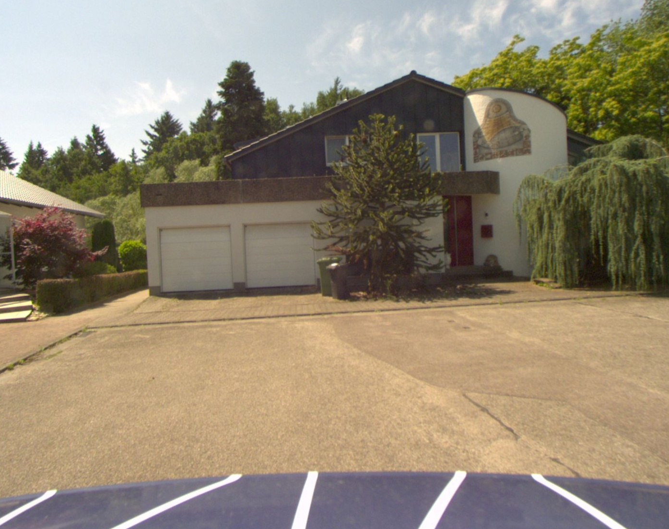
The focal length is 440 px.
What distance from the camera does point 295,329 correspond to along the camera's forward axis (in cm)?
885

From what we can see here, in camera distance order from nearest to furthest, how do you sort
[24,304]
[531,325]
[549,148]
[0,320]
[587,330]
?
1. [587,330]
2. [531,325]
3. [0,320]
4. [24,304]
5. [549,148]

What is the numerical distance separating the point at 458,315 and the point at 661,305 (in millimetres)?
4318

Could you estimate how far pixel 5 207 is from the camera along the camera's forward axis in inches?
608

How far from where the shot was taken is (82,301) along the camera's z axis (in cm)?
1341

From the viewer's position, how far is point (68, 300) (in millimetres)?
12109

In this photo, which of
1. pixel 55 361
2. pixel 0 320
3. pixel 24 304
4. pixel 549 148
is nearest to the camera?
pixel 55 361

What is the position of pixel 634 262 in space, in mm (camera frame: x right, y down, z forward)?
(6661, -48, 10104)

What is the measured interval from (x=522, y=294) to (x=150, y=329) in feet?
30.7

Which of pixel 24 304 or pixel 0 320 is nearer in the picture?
pixel 0 320

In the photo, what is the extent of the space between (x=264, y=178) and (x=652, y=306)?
11.6 meters

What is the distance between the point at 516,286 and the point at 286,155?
873cm

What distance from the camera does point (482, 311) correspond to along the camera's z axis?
9.97 m

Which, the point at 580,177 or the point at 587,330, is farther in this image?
the point at 580,177

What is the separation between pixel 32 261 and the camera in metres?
12.8

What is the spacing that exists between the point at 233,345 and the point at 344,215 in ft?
24.6

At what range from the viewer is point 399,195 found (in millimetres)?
11893

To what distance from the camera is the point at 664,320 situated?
8.14 meters

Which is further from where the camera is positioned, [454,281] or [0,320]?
[454,281]

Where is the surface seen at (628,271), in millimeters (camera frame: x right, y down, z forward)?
(6744, 145, 10434)

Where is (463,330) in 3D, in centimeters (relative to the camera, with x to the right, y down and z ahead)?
(235, 119, 819)

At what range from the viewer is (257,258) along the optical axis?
14100 mm

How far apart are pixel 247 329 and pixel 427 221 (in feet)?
18.6
